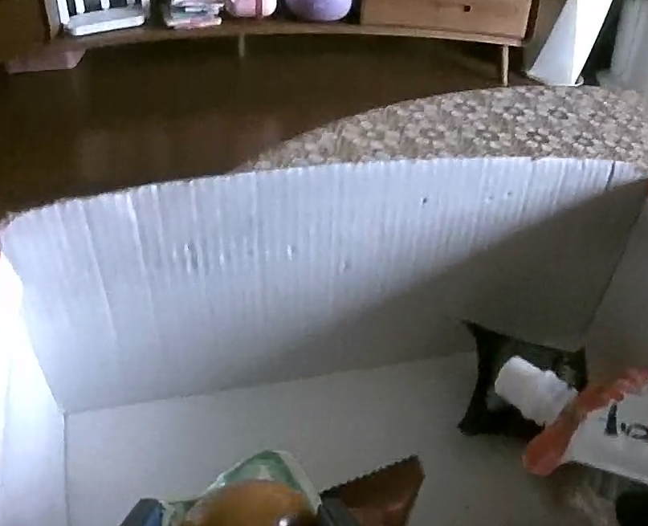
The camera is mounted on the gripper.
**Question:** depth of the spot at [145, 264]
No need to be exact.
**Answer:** approx. 8 inches

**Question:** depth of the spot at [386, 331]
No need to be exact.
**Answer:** approx. 10 inches

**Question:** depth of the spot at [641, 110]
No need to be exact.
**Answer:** approx. 22 inches

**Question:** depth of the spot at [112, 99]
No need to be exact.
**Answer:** approx. 60 inches

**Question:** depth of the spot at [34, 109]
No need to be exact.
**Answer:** approx. 59 inches

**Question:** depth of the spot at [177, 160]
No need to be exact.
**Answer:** approx. 52 inches

